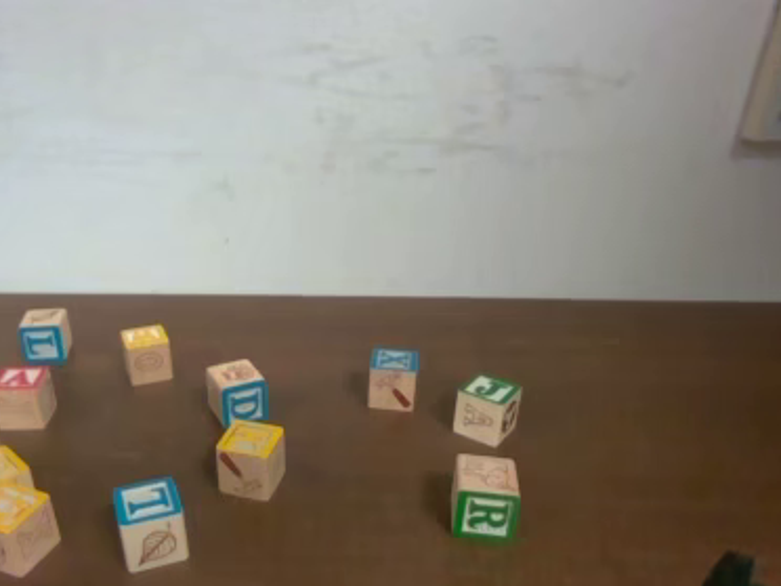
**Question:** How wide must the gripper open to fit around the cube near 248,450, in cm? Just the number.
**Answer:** 3.7

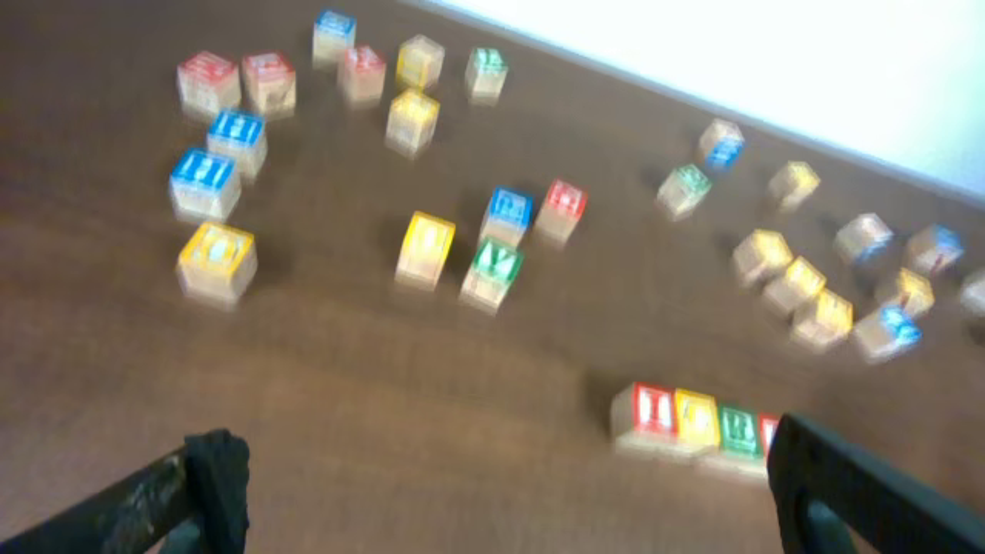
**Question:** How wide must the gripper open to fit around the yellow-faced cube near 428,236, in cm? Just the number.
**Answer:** 2.8

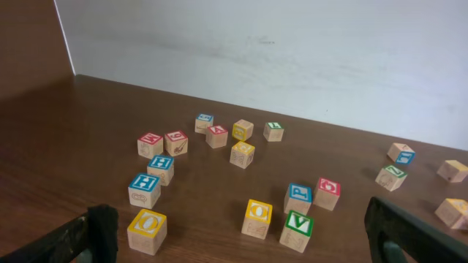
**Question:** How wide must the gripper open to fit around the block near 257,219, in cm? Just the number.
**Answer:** 3.0

